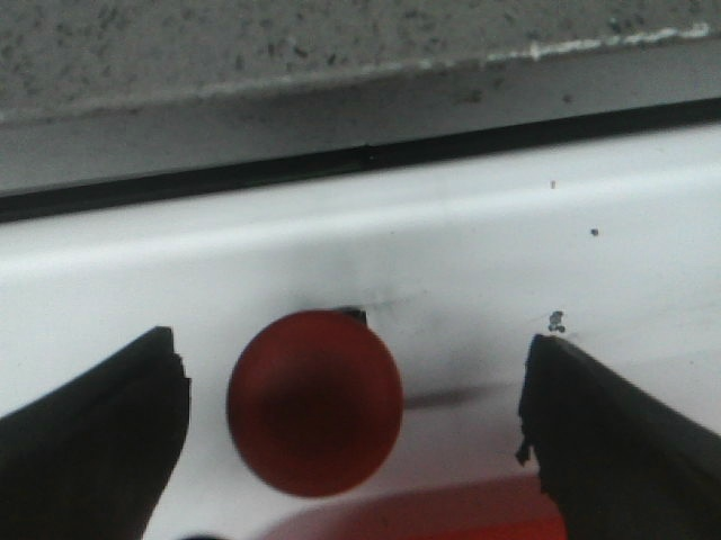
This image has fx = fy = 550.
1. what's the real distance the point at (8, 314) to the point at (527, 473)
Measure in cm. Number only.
18.3
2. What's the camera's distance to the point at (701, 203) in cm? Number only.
20.2
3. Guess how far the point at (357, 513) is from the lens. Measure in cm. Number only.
17.7
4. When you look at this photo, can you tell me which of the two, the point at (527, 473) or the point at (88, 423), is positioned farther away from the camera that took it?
point at (527, 473)
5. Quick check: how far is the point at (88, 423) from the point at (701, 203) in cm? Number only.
20.7
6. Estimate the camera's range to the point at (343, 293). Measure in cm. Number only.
19.5
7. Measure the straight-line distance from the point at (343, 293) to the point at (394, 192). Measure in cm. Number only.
4.1
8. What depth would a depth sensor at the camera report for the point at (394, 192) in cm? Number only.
20.2
